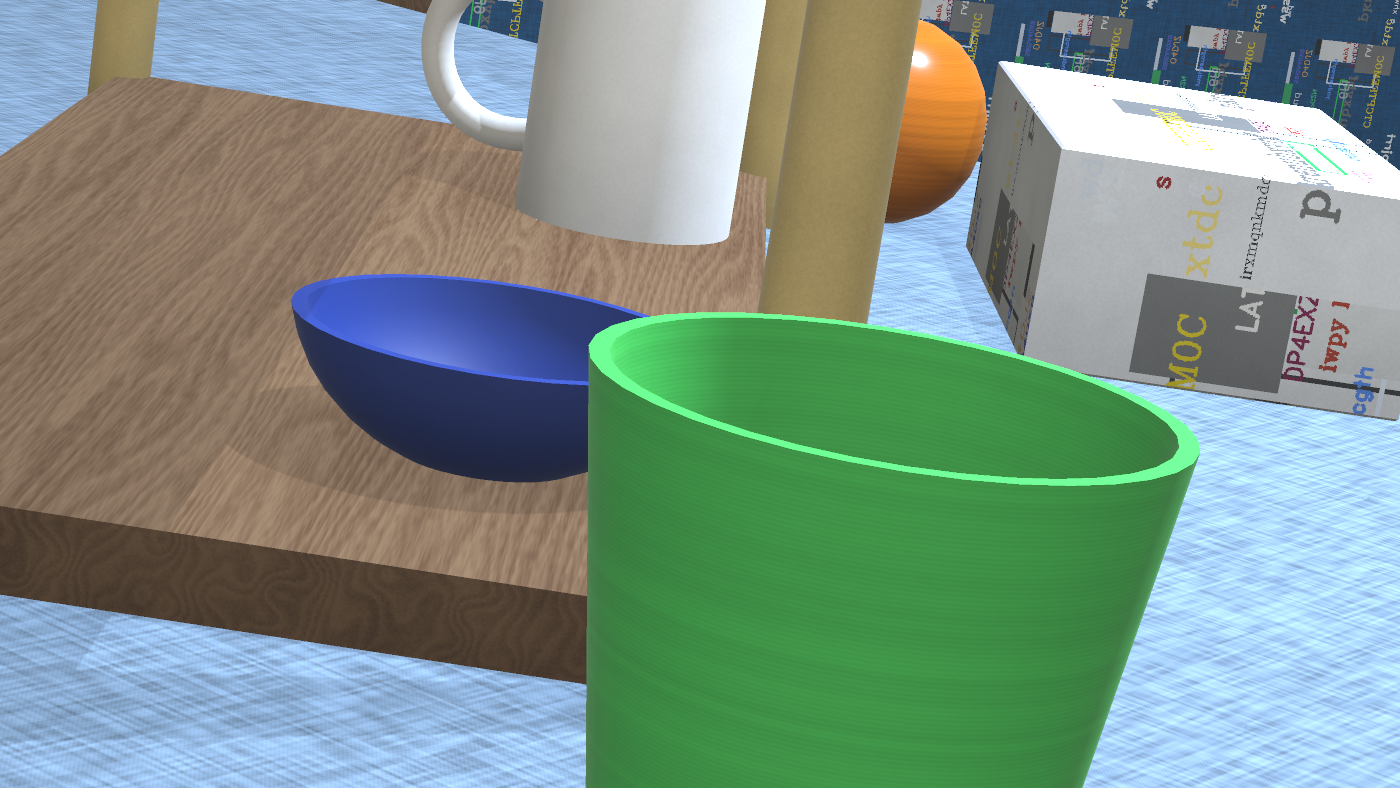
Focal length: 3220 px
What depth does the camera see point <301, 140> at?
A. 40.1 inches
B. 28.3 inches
A
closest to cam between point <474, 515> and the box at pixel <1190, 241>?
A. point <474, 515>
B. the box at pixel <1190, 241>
A
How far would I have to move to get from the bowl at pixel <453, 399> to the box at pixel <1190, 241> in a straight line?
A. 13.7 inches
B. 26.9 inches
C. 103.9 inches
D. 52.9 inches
A
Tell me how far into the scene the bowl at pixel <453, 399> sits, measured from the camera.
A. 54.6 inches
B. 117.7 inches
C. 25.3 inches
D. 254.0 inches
C
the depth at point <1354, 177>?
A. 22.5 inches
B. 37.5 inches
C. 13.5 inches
B
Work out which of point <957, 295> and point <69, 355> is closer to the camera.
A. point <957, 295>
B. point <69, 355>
B
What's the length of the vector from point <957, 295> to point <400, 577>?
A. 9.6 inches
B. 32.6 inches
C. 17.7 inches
C
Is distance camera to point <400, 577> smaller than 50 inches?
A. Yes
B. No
A
